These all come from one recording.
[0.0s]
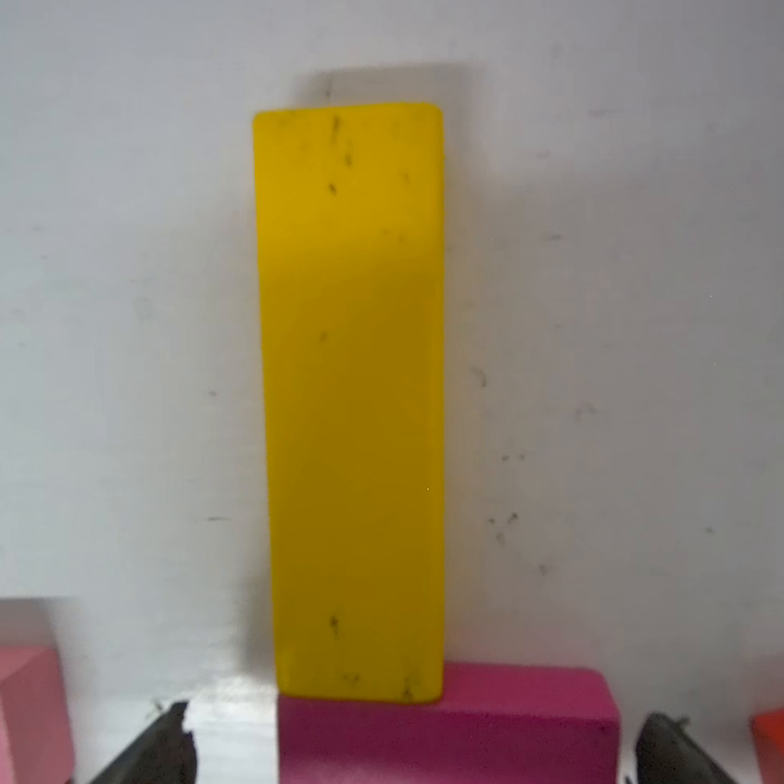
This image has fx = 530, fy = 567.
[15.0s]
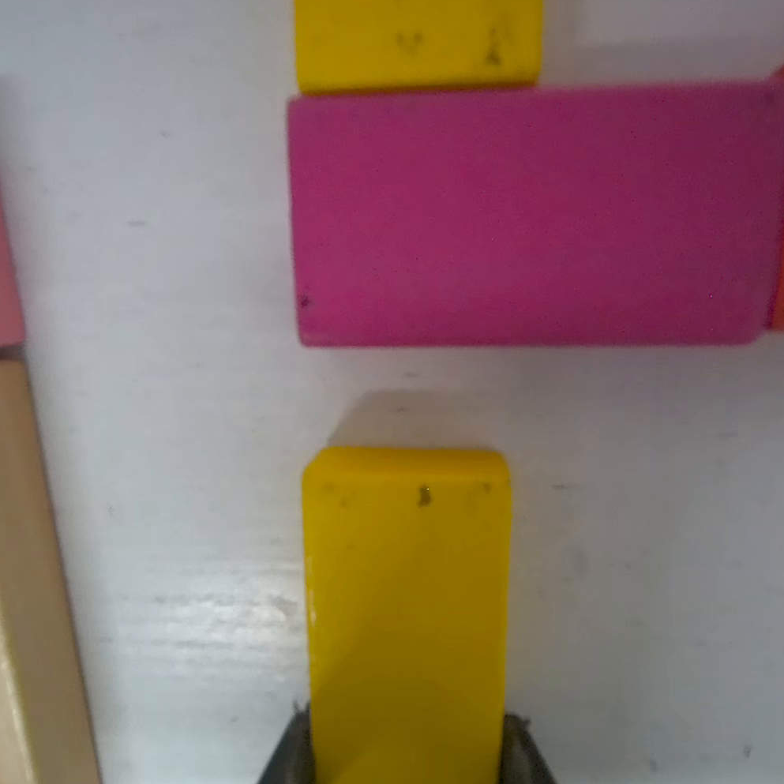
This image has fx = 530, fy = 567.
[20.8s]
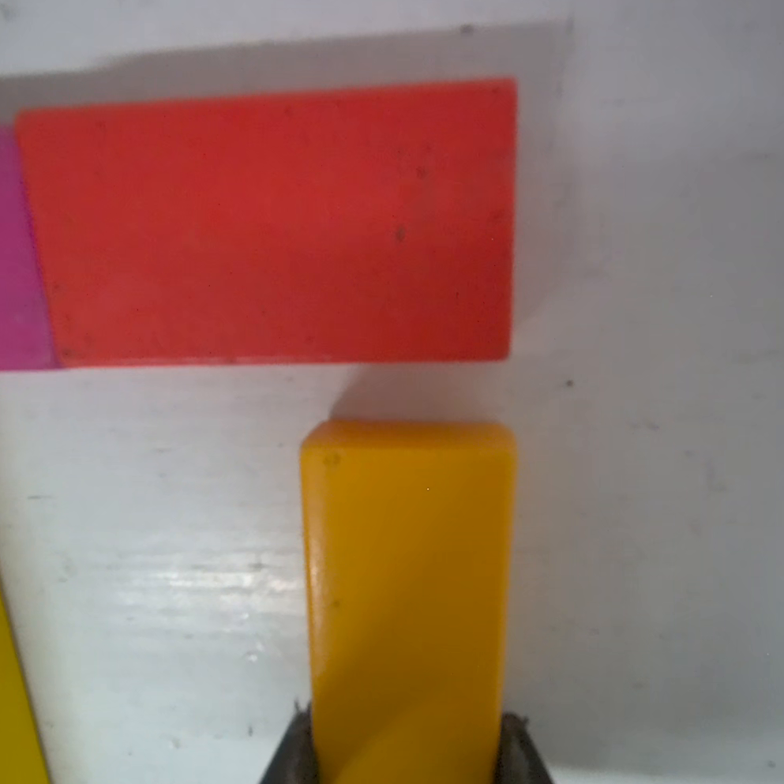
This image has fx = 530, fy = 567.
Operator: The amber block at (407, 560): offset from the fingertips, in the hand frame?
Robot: left: 3 millimetres, then up: 42 millimetres, then back: 3 millimetres
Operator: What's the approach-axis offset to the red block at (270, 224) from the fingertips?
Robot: ~6 millimetres
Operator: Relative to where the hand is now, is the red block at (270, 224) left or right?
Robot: left
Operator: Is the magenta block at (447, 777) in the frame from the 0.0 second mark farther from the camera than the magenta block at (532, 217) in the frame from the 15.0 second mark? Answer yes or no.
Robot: yes
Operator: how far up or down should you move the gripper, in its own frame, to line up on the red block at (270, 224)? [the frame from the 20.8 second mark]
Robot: up: 81 millimetres
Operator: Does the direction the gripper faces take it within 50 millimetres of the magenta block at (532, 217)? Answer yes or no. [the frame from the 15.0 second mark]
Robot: no
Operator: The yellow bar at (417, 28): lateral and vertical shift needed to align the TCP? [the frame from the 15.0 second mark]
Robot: left: 3 millimetres, then up: 101 millimetres
